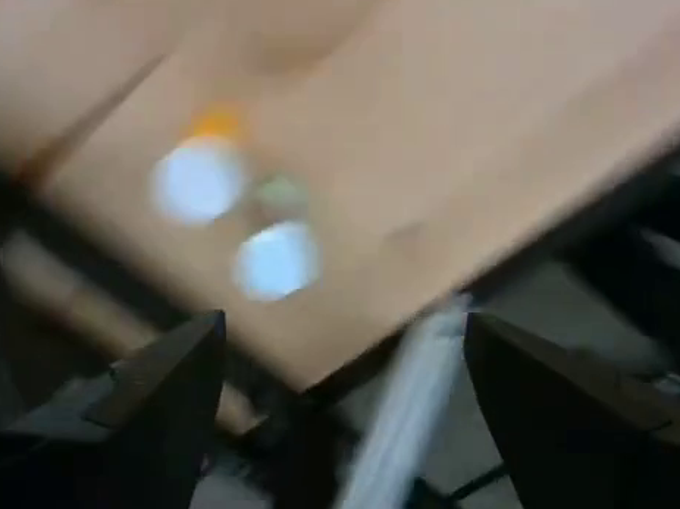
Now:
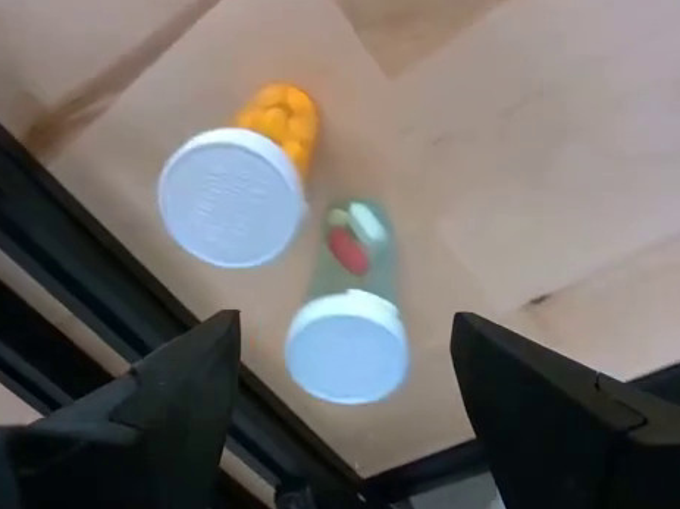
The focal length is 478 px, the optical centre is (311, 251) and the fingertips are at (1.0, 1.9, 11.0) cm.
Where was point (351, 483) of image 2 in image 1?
[294, 394]
